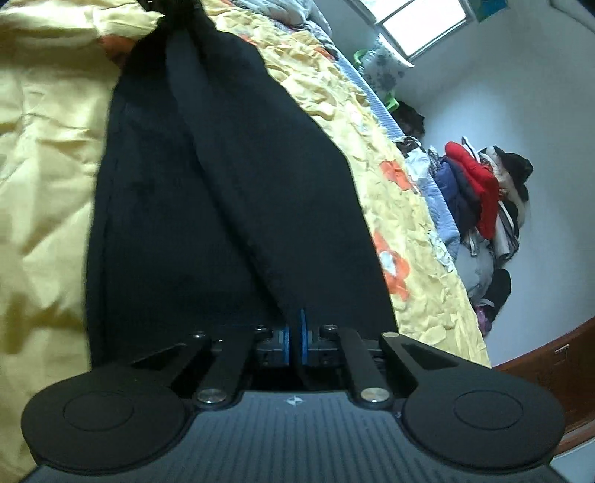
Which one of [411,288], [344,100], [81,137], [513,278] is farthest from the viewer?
[513,278]

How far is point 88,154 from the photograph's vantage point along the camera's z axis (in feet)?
0.354

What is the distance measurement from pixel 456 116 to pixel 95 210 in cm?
294.9

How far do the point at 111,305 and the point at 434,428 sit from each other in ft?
0.374

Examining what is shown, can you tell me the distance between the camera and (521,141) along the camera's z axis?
5.515 feet

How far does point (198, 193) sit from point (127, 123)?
0.214 feet

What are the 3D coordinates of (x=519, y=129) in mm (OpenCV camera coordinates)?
(1974, -1066, 1686)

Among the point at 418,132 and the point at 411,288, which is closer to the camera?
the point at 411,288

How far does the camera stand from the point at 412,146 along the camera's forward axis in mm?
817

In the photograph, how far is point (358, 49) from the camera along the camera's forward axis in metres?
1.838

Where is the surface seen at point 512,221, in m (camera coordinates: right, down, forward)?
(1.499, -0.191, 1.489)

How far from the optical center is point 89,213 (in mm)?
100

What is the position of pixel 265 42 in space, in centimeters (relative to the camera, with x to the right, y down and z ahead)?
(-5.7, -38.6, 41.0)

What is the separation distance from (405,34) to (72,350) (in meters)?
2.815

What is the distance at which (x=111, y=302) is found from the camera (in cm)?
9.2

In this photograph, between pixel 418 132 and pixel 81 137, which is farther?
pixel 418 132

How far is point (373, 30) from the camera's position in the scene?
1.707 meters

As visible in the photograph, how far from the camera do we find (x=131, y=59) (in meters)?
0.150

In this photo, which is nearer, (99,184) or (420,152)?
(99,184)

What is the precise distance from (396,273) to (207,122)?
0.780 feet

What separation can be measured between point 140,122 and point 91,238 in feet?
0.264

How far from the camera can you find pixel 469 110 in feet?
6.749

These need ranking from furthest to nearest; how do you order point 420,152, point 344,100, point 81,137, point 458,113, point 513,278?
point 458,113
point 513,278
point 420,152
point 344,100
point 81,137
